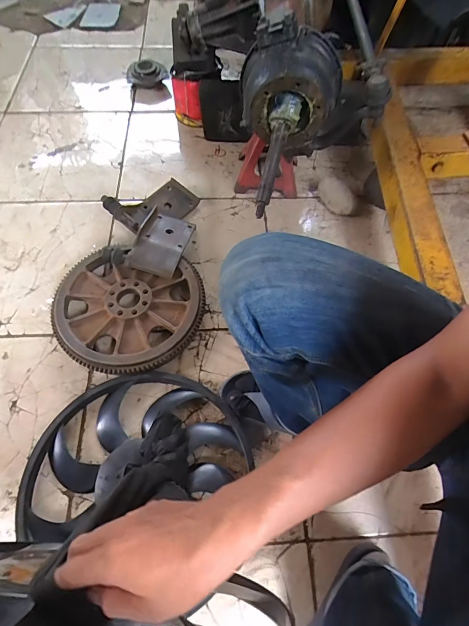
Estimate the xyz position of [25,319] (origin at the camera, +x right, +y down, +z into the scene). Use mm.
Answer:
(-458, 15, 774)

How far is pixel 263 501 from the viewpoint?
0.856ft

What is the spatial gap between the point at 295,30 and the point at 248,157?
44.5cm

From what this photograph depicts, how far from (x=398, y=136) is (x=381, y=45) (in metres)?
0.271

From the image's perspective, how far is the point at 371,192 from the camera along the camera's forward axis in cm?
99.7

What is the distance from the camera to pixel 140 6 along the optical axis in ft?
4.531

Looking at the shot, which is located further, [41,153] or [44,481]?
[41,153]

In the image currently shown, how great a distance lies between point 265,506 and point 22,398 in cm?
62.3

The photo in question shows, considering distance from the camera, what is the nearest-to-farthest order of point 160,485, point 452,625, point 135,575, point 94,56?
point 135,575, point 452,625, point 160,485, point 94,56

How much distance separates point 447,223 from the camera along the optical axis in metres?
0.928

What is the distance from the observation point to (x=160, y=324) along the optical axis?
2.461 feet

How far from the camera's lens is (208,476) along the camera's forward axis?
631mm

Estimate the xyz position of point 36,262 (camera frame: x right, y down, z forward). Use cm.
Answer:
(-47.8, -12.2, 85.3)

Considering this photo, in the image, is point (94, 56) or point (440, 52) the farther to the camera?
point (94, 56)

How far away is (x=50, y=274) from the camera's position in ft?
2.722

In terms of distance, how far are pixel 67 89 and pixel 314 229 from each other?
93.0cm

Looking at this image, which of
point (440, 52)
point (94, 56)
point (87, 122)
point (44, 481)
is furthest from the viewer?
point (94, 56)

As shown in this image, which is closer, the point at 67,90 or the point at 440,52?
the point at 440,52

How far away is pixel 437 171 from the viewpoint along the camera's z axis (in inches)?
33.18

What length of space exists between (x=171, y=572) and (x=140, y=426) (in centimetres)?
46.2

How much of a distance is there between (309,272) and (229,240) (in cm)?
63.2

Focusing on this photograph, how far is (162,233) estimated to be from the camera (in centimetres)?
85.4

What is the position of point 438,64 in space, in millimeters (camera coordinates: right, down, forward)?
(558, -677, 963)
